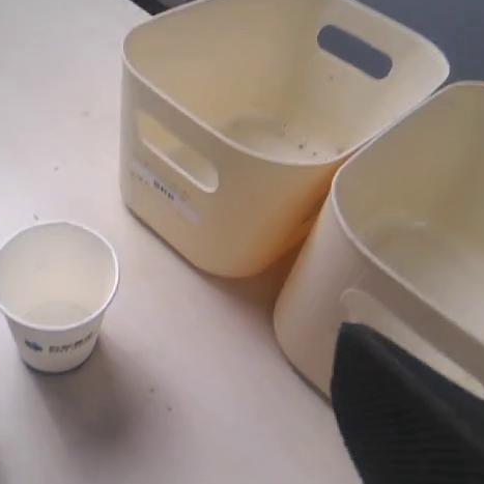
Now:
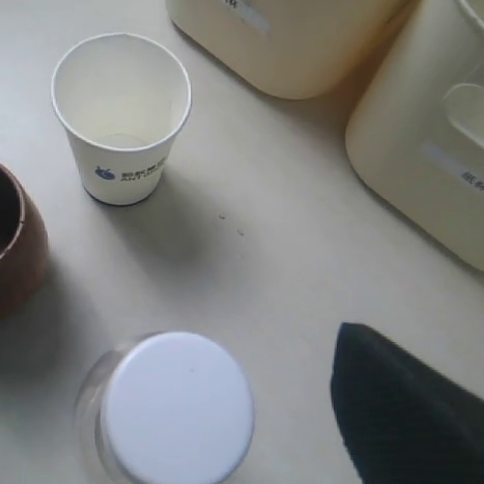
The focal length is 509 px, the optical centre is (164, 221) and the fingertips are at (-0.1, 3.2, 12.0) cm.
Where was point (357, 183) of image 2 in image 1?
[283, 361]
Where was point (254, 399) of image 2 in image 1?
out of view
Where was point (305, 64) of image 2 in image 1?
[232, 251]
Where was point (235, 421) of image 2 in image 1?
out of view
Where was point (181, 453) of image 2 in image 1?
out of view
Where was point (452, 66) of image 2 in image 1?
[342, 274]
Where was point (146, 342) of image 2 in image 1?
out of view
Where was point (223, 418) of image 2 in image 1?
out of view
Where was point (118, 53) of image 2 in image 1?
[56, 240]
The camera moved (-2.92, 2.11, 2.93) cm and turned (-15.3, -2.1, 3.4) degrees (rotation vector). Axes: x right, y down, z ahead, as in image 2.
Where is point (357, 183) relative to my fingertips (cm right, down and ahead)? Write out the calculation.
In image 1: (283, 361)
Lens distortion: small
Without the rotation = (283, 361) rotated by (15.3, 2.1, -3.4) degrees = (302, 215)
Disparity in x = 302 − 357 = -55 px
Pixels from centre = 302 − 164 = 138 px
Depth = (focal length × move right − pixels from centre × move ahead) / disparity = (509 × (-2.92) − 138 × 2.93) / (-55) = (-1486.28 − 404.34) / (-55) = -1890.62 / (-55) = 34.4 cm
Right of the camera ≈ 12.9 cm
Down from the camera ≈ -2.5 cm
Offset = (right, down, depth) − fingertips = (12.9, -2.5, 34.4) − (-0.1, 3.2, 12.0) = (13.0, -5.7, 22.4) cm
Between the fingers? no
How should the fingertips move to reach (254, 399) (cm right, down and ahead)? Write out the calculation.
In image 1: out of view, so can't triangulate
Depth ≈ 28.1 cm
Right of the camera = (x − centre x) × depth / focal length = (254 − 164) × 28.1 / 509 = 5.0 cm
Down from the camera = (y − centre y) × depth / focal length = (399 − 221) × 28.1 / 509 = 9.8 cm
Offset = (right, down, depth) − fingertips = (5.0, 9.8, 28.1) − (-0.1, 3.2, 12.0) = (5.1, 6.6, 16.1) cm
Between the fingers? no
